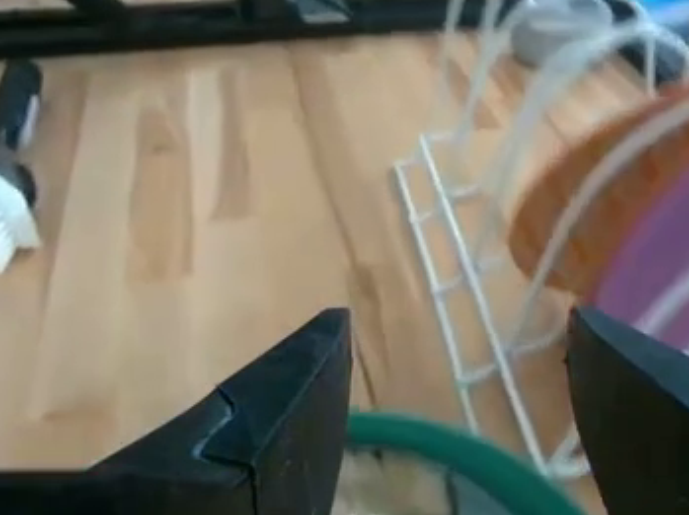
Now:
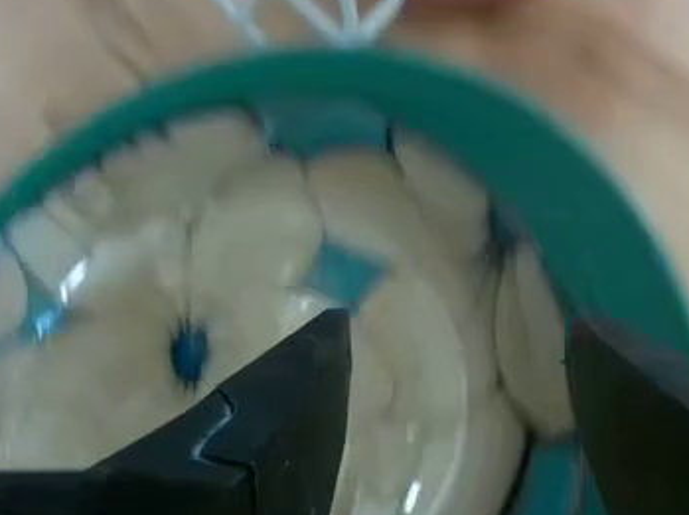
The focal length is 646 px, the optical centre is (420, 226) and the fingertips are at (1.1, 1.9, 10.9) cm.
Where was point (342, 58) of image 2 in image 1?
[540, 482]
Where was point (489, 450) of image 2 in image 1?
out of view
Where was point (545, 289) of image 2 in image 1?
out of view
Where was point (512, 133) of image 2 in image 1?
out of view
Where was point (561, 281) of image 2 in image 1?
out of view
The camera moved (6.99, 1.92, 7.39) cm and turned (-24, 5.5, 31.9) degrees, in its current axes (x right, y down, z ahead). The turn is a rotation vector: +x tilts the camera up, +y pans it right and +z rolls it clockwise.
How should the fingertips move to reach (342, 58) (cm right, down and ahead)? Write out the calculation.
In image 1: (540, 482)
Lens distortion: small
Without the rotation = (540, 482) rotated by (24, -5.5, -31.9) degrees = (512, 133)
Shift in x = 512 - 342 = 170 px
Pixels from centre = 512 - 420 = 92 px
Depth = (focal length * move right - pixels from centre * move ahead) / shift = (646 * 6.99 - 92 * 7.39) / 170 = (4515.54 - 679.88) / 170 = 3835.66 / 170 = 22.6 cm
Right of the camera = (x - centre x) * depth / focal length = (342 - 420) * 22.6 / 646 = -2.7 cm
Down from the camera = (y - centre y) * depth / focal length = (58 - 226) * 22.6 / 646 = -5.9 cm
From the fingertips = (right, down, depth) - fingertips = (-2.7, -5.9, 22.6) - (1.1, 1.9, 10.9) = (-3.8, -7.8, 11.7) cm
Would closing now pinch that exact spot? no
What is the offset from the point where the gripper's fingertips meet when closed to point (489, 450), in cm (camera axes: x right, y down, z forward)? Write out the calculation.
In image 1: out of view, so can't triangulate
Depth ~ 17.6 cm
Right of the camera = (x - centre x) * depth / focal length = (489 - 420) * 17.6 / 646 = 1.9 cm
Down from the camera = (y - centre y) * depth / focal length = (450 - 226) * 17.6 / 646 = 6.1 cm
From the fingertips = (right, down, depth) - fingertips = (1.9, 6.1, 17.6) - (1.1, 1.9, 10.9) = (0.8, 4.2, 6.7) cm
Would closing now pinch that exact spot? no
